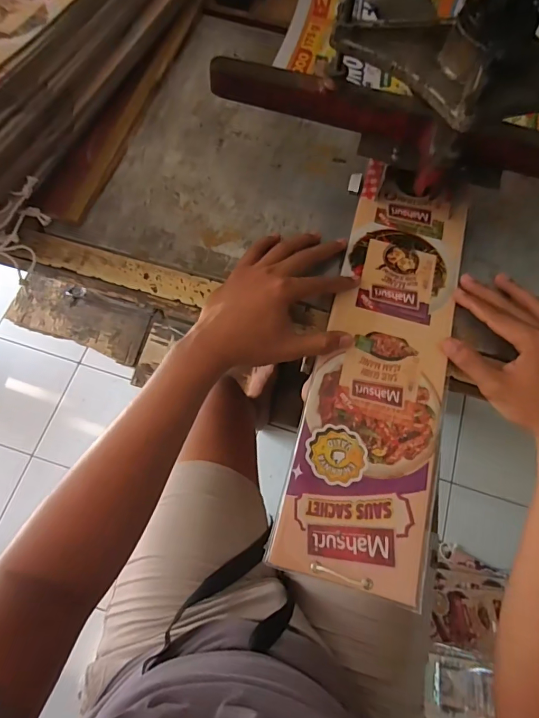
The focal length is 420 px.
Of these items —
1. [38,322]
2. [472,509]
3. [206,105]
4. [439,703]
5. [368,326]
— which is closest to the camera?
[368,326]

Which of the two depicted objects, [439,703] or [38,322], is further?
[38,322]

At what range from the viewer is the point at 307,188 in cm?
48.6

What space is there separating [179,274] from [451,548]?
3.857 ft

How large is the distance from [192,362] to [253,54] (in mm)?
461

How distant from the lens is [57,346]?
140.8cm

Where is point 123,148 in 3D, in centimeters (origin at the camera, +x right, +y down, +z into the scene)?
(-17.1, -24.7, 49.0)

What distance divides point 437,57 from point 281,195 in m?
0.193

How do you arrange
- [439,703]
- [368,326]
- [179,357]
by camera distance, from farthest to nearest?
[439,703], [368,326], [179,357]

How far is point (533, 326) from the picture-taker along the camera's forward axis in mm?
384

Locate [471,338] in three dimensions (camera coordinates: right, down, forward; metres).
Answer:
(0.207, -0.021, 0.429)

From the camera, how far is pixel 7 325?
4.506 ft

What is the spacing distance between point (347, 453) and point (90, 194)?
394 mm

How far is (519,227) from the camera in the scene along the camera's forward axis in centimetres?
48.5

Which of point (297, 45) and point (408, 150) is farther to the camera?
point (297, 45)

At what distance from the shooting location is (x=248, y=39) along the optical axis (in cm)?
57.9

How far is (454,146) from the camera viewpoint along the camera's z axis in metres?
0.373

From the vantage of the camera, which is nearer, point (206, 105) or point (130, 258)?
point (130, 258)

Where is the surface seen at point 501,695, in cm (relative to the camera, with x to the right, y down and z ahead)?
(19.3, 28.0, 34.6)

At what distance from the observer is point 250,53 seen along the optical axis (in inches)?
22.32

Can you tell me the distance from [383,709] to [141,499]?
35.4cm

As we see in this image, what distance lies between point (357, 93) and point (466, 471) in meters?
1.156

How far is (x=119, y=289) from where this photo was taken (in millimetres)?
445
